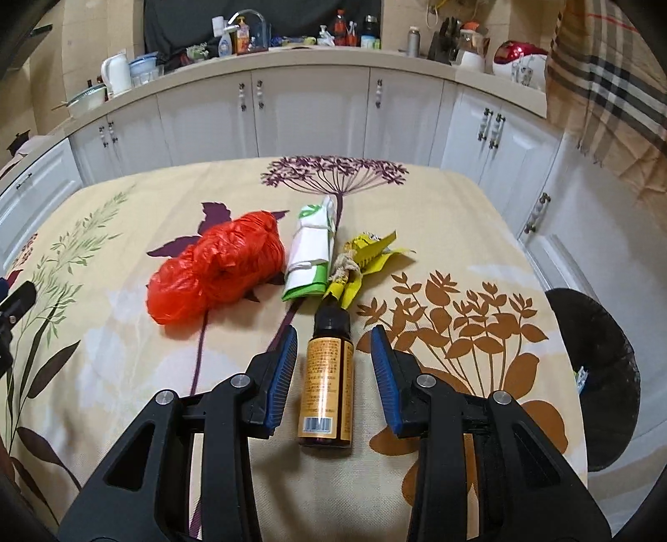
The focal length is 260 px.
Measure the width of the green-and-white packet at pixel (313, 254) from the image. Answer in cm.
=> 2.7cm.
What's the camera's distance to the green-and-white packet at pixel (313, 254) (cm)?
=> 15.2cm.
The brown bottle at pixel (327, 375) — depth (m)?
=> 0.109m.
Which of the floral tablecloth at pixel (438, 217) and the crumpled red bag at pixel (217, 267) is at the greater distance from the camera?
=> The floral tablecloth.
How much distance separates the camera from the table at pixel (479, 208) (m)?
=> 0.244m.
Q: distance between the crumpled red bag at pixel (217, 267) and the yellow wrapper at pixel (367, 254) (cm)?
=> 9.4cm.
